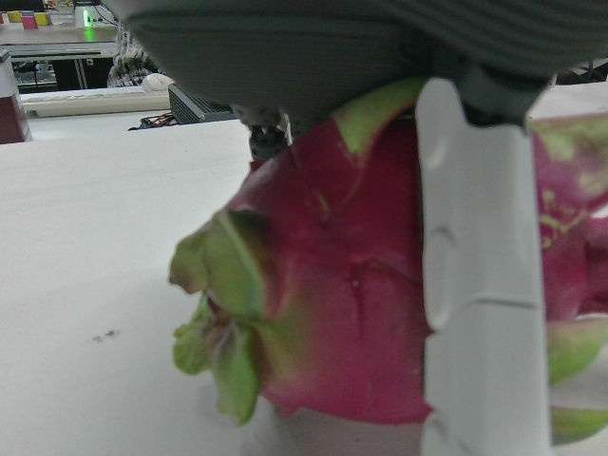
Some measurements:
Query: Guess how far the spot at pixel (4, 428) is from the lens. In centimeters, please. Number only.
Result: 14.8
Query: For my depth test, please say which of the spot at pixel (238, 230) and the spot at pixel (163, 135) is the farther object.
Result: spot at pixel (163, 135)
Query: what is distance of the spot at pixel (155, 212) to the camera
In centimeters, please. Number only.
Result: 28.8
Query: How long would a straight line from the spot at pixel (334, 262) to the spot at pixel (163, 135) be (centimeters)? Number only.
Result: 38.4
Query: Tell me the distance from the viewpoint to the spot at pixel (334, 262). In centimeters, please. Number only.
Result: 8.7
Query: Distance from camera to the spot at pixel (425, 271): does it exceed 4 centimeters?
Result: yes
Query: Next, the distance between the spot at pixel (238, 230) and the spot at pixel (155, 212). In centimeters, please. Number only.
Result: 21.8
